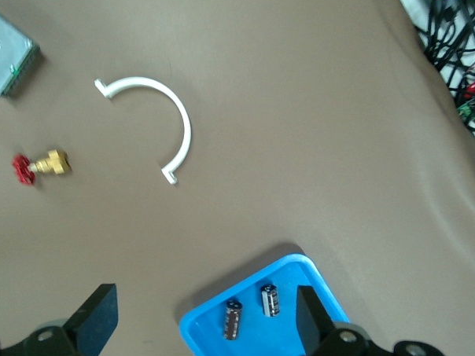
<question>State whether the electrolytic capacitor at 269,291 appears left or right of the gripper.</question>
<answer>right</answer>
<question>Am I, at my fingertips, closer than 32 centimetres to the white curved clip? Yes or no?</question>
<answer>no</answer>
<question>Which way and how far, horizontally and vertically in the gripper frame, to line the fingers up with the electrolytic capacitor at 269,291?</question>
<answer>8.5 centimetres right; 15.2 centimetres down</answer>
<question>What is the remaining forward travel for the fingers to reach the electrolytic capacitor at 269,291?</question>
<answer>roughly 35.4 centimetres</answer>
